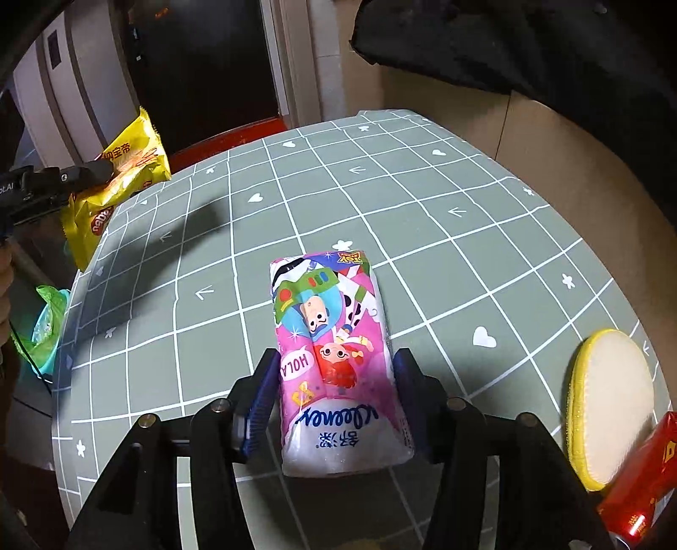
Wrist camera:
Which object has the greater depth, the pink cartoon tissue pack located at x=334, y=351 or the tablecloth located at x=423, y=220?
The tablecloth is deeper.
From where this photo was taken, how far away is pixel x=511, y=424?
Roughly 2.5 inches.
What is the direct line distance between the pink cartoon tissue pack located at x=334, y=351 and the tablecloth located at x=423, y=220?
approx 4.9 inches
